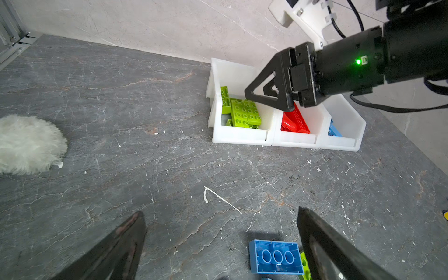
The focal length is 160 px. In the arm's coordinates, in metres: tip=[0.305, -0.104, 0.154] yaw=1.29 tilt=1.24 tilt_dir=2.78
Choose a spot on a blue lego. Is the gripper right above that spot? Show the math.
Blue lego: pixel (274, 256)
Where the gripper would land: (194, 260)
Offset right in the image ≈ 0.104 m
Offset up in the image ≈ 0.005 m
Image right, in the arm's axes = (cos(yaw), sin(yaw)) = (cos(1.29), sin(1.29)) = (0.277, 0.961)
Image up, in the arm's axes = (-sin(yaw), cos(yaw)) = (-0.961, 0.277)
Move = offset right × image right + offset up × image up = 0.104 × (0.277, 0.961) + 0.005 × (-0.961, 0.277) = (0.024, 0.101) m
Goal = tip + move = (0.305, -0.104) + (0.024, 0.101) = (0.329, -0.003) m
Length of the move = √(0.024² + 0.101²) = 0.104 m
Lined up (within 0.02 m)? 0.104 ≥ 0.02, so no
